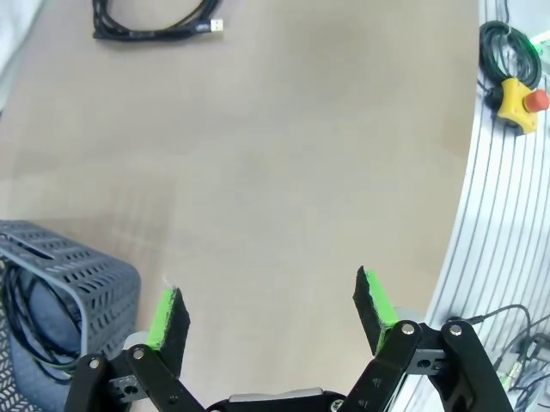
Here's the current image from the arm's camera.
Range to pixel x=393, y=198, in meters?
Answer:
0.305 meters.
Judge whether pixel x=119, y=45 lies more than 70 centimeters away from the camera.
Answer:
No.
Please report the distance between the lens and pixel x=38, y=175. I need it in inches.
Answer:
Roughly 11.8 inches.
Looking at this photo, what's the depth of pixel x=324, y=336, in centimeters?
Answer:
30.7 centimeters from the camera.
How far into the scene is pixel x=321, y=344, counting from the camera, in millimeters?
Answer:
Somewhere near 307 millimeters.
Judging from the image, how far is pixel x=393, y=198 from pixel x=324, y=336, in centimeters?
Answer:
The distance is about 16.0 centimeters.
